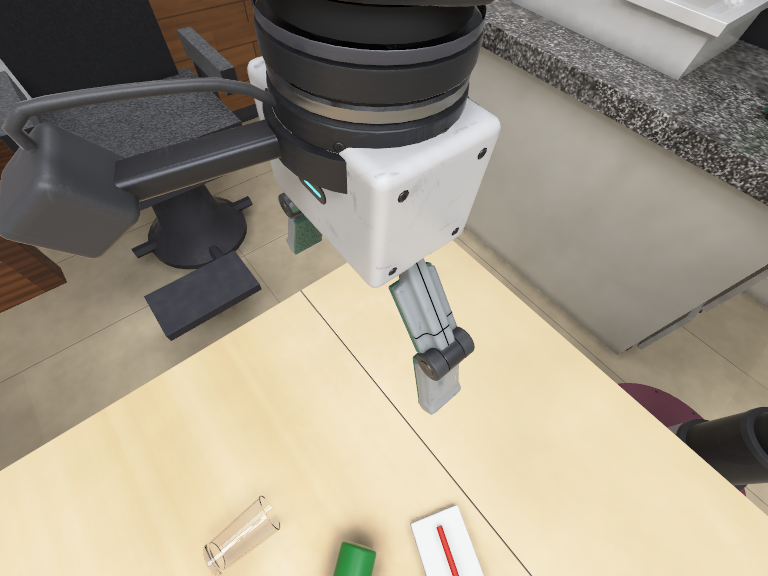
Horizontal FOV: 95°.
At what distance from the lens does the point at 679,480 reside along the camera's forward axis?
0.53m

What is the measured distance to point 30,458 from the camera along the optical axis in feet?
1.61

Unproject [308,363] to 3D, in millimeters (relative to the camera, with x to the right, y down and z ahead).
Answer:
(-126, 126, 587)

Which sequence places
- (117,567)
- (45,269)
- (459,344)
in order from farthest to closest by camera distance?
1. (45,269)
2. (117,567)
3. (459,344)

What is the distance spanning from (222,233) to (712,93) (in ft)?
5.88

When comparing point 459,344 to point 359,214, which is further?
point 459,344

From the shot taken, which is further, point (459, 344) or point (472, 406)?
point (472, 406)

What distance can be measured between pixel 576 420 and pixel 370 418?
32.9 centimetres

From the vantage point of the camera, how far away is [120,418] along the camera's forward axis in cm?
52.5

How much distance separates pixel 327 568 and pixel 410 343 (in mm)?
331

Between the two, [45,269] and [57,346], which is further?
[57,346]

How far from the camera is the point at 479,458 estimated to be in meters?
0.53

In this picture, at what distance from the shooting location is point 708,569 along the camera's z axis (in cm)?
46.9

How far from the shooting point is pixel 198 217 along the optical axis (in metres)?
1.51

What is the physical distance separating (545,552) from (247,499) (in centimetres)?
40.6

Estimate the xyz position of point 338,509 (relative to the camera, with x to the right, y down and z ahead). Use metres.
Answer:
(-0.062, 0.302, 0.481)

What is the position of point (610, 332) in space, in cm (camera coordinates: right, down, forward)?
(93.7, 18.4, 146.0)

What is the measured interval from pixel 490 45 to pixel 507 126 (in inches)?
10.96

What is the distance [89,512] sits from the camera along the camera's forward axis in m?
0.46

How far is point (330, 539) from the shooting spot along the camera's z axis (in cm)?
46.2

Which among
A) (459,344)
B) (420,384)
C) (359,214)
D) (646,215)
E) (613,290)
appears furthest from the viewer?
(613,290)

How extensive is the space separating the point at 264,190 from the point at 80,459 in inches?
63.20

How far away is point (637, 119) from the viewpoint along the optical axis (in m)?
0.96
